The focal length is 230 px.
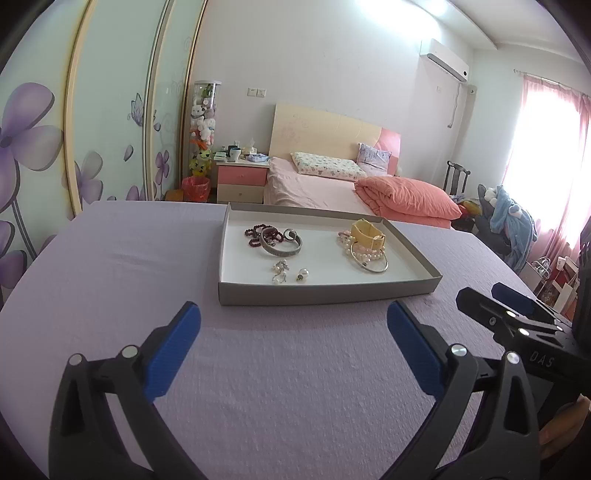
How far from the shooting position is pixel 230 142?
2017mm

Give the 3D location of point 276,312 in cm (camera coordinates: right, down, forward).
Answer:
(-2.0, 8.0, 24.4)

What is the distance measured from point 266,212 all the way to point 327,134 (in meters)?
2.024

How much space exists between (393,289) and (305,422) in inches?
8.00

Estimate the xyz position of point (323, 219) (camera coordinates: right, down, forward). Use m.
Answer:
(0.056, -0.042, 0.439)

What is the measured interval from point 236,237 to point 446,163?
3450mm

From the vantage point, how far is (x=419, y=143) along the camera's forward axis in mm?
2396

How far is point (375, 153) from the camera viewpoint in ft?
7.120

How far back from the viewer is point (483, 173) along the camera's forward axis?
204.7 cm

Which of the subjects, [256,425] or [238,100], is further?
[238,100]

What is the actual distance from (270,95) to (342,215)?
1972 millimetres

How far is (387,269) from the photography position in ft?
1.158

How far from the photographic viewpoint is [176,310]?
214 mm

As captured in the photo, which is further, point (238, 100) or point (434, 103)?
point (434, 103)

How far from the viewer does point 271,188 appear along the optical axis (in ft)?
5.654

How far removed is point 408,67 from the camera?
1.829 m

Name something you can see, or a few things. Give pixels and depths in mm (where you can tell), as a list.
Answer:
- cream watch (368, 233)
- lilac tablecloth (288, 388): 169 mm
- silver bangle (281, 246)
- pink bed (325, 185): 1710 mm
- grey tray (325, 294): 253 mm
- flowered wardrobe (44, 140)
